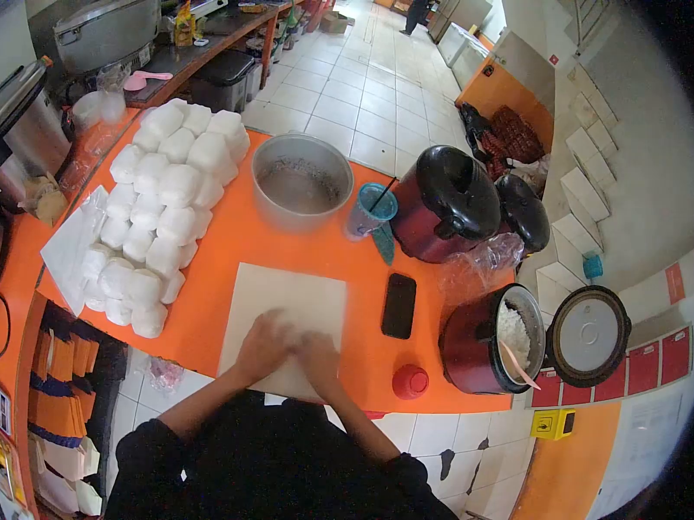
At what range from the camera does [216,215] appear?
22.49 inches

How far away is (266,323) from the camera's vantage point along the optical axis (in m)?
0.466

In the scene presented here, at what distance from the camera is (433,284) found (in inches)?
28.22

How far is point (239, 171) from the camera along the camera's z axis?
0.635 meters

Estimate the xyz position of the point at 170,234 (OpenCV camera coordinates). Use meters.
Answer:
(-0.325, -0.048, 0.416)

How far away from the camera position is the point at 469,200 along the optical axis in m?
0.561

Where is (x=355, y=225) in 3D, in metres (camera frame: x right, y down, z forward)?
(0.023, -0.091, 0.703)

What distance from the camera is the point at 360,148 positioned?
2031 mm

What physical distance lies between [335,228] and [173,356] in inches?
19.25

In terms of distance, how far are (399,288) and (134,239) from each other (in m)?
0.631

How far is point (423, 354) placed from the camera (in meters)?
0.630

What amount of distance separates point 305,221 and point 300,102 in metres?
1.878

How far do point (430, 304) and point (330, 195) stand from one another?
1.294 ft

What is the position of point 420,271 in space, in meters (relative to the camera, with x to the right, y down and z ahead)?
(0.204, 0.032, 0.720)

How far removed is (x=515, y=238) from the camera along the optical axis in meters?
0.668

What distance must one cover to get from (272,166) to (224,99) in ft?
3.381

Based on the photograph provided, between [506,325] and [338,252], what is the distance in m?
0.507

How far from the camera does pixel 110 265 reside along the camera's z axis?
0.343 metres

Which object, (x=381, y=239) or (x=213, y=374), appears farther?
(x=381, y=239)
